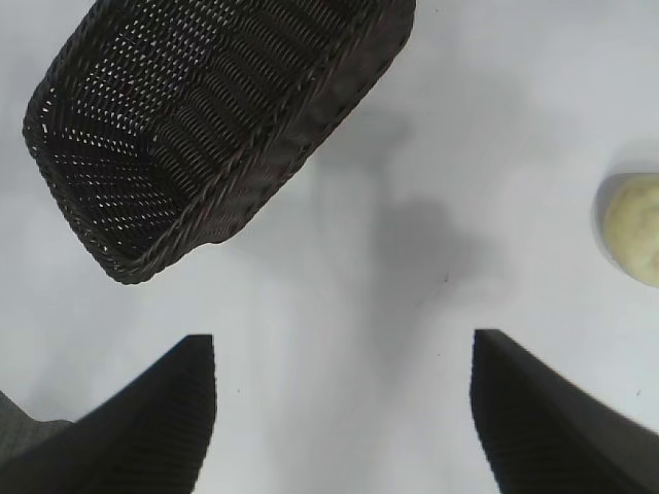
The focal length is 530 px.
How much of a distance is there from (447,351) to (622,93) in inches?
7.00

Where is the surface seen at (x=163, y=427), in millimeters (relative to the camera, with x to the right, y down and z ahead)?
(-29, 33, 91)

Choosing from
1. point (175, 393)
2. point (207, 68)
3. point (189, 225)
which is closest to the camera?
point (175, 393)

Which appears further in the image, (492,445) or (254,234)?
(254,234)

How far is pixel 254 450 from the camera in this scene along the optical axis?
0.344 meters

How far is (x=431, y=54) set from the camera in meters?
0.348

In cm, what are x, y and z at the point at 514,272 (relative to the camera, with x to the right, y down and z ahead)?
(10.4, 2.1, 30.4)

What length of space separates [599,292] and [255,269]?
0.213 metres

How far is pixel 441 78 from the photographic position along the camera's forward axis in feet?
1.117

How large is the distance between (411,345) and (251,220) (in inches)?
5.63

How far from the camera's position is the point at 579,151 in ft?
0.998

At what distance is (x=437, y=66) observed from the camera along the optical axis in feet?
1.127

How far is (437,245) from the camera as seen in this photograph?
1.055 feet

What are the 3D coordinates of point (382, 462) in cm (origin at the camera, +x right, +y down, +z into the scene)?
(2.9, 13.4, 31.3)

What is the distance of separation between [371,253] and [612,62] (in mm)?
179

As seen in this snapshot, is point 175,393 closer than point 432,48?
Yes

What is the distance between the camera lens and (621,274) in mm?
284

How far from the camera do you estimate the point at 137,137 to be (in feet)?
1.338

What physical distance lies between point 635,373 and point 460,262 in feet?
0.344

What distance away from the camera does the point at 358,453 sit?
1.043 ft

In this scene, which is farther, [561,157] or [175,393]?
[561,157]

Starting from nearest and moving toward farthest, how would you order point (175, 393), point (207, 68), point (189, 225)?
point (175, 393), point (189, 225), point (207, 68)

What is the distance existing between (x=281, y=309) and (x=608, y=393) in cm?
19.5
